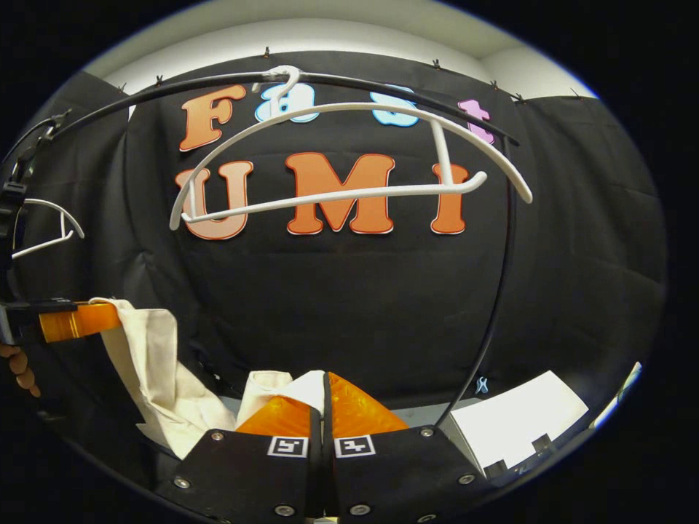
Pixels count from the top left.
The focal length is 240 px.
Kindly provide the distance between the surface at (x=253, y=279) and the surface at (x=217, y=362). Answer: about 67.3 cm
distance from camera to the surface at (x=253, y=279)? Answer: about 82.3 cm
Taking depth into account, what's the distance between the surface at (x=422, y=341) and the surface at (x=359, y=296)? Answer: about 42.5 cm
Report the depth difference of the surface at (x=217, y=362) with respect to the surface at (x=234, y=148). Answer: about 33.1 cm
